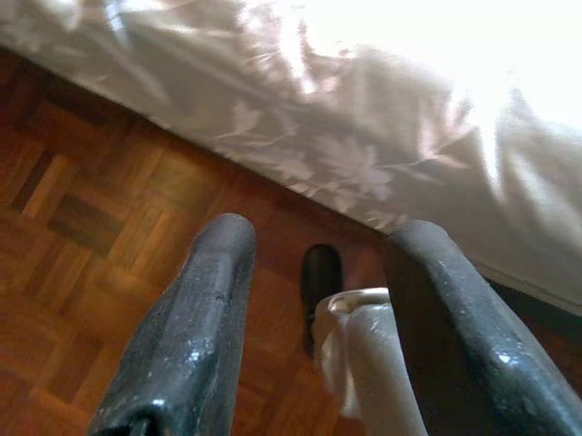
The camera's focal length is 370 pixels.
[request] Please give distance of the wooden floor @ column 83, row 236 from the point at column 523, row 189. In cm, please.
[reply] 70.6
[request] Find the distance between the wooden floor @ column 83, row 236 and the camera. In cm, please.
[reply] 68.5
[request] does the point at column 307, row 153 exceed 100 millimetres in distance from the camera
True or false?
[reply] true
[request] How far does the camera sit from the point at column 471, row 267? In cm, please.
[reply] 7.3
